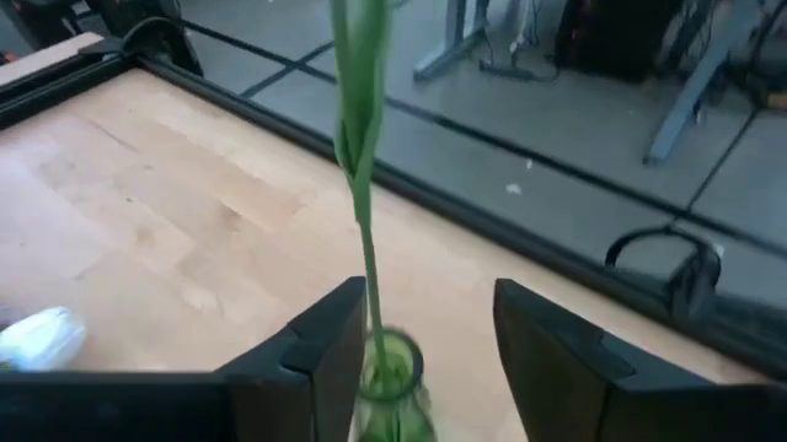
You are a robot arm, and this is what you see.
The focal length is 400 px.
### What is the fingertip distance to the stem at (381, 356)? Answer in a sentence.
Distance from the claw tips to the stem at (381, 356) is estimated at 8.4 cm.

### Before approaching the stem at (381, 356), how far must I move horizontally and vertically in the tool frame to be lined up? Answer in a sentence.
It's 1.7 cm left and 6.4 cm down in the gripper's frame.

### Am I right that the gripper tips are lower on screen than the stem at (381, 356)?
No.

